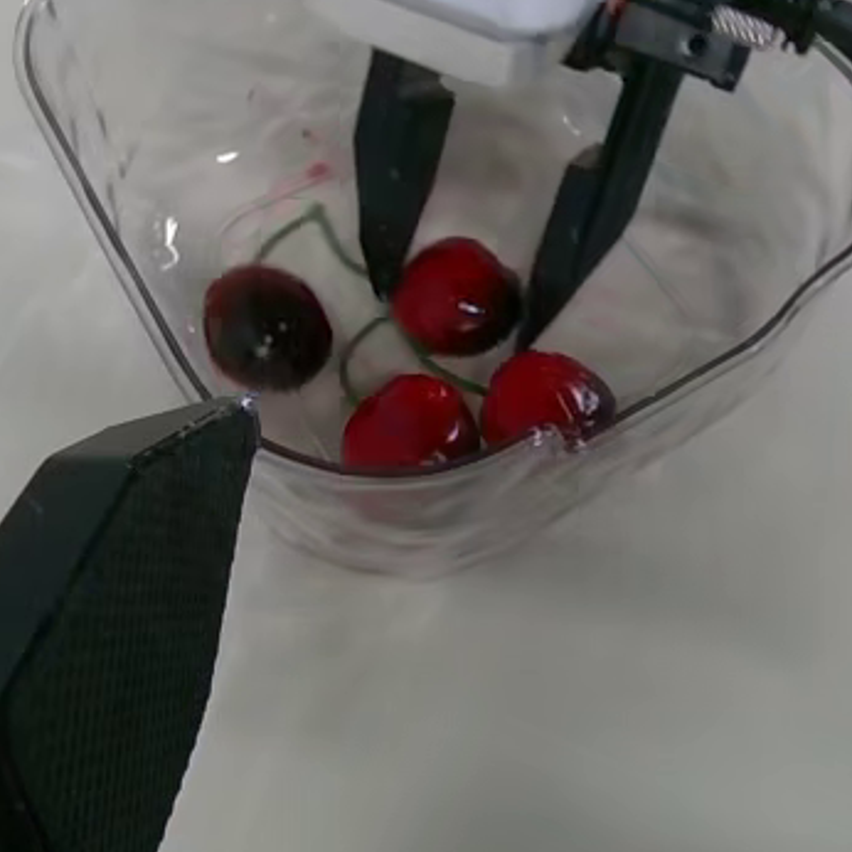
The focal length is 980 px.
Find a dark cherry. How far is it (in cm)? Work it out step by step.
Location: (264, 321)
Edge pixels: (205, 327), (331, 327)
Size in the image = 331 - 205 = 126 px
Real size: about 2.9 cm
Depth = focal length * real size / size in the image = 980 * 2.9 / 126 = 22.6 cm
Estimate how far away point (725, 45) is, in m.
0.166
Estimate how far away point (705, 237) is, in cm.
27.4
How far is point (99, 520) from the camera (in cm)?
6.7
